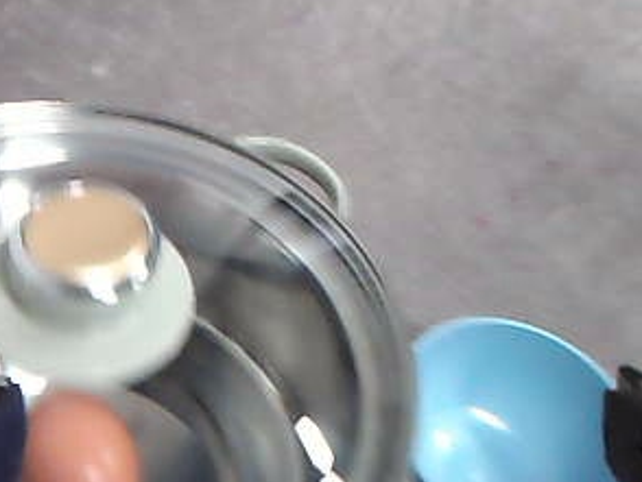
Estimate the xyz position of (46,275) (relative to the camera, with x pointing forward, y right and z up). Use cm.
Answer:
(29.6, -8.2, -1.0)

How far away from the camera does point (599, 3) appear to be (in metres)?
0.827

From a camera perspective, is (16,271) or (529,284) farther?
(529,284)

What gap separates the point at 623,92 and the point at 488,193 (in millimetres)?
178

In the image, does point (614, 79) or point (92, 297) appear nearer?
point (92, 297)

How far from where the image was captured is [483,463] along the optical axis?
0.492 m

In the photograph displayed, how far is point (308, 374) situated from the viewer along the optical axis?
41.1 centimetres

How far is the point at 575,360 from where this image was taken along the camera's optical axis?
48.6cm

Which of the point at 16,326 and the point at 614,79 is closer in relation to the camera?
the point at 16,326

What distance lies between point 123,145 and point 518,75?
0.400m

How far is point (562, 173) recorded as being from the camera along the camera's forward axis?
669mm

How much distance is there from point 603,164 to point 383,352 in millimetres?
364

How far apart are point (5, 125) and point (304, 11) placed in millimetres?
373

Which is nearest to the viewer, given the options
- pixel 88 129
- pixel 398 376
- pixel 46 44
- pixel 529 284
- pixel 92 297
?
pixel 92 297

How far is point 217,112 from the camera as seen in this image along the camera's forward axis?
64.2cm

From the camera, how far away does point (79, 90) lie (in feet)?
2.066

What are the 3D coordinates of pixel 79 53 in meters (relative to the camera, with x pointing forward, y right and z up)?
(0.654, -0.160, 0.125)

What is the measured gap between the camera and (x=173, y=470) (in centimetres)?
44.2

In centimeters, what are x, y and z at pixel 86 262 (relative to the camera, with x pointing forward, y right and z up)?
(29.9, -7.1, -0.7)

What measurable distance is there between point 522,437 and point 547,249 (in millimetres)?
158

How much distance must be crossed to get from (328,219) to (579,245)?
26.6cm

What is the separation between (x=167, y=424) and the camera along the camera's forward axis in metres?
0.456

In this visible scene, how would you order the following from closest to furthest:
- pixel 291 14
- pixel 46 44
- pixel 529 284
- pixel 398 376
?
pixel 398 376 < pixel 529 284 < pixel 46 44 < pixel 291 14
